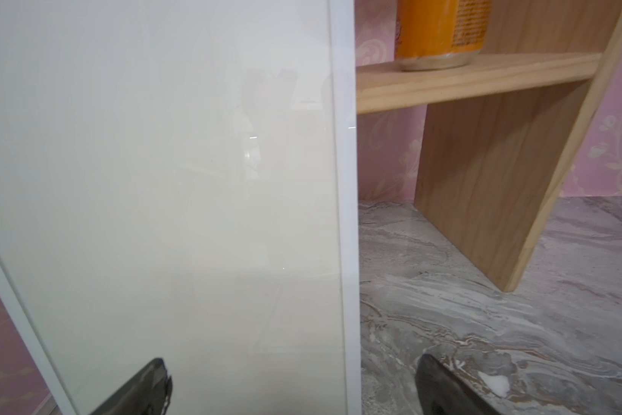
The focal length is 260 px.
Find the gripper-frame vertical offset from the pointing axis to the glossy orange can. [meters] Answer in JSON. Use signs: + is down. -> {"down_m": -0.123}
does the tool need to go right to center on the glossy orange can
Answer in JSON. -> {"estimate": true}
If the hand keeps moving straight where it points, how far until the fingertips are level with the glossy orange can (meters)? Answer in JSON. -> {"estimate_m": 0.154}
